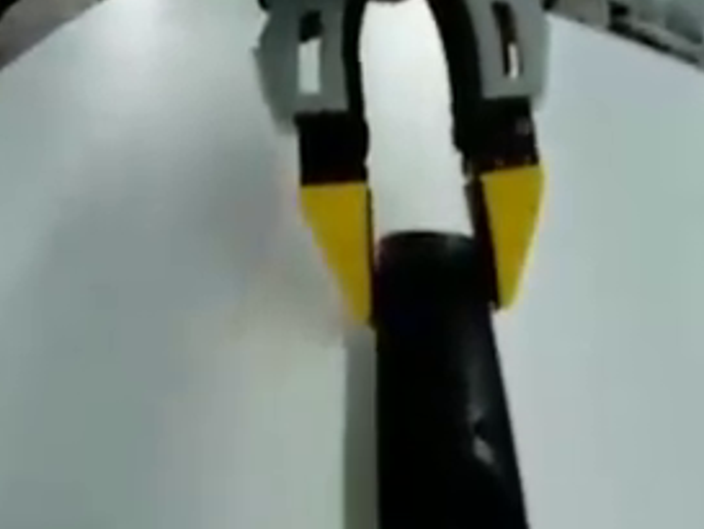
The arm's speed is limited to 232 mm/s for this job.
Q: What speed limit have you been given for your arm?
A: 232 mm/s
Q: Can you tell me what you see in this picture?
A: My gripper's two yellow-tipped fingers are on either side of the end of a long, dark object above a plain white surface.
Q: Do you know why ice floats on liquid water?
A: Ice floats because water expands as it freezes, making ice less dense than liquid water.
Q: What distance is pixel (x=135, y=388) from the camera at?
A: 16.8 cm
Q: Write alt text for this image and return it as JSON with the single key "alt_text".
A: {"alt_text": "A robot gripper with yellow-tipped fingers around the end of a long black object over a white surface."}
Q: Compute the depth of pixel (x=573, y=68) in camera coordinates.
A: 49.1 cm
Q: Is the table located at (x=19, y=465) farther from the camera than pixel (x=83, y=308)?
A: no
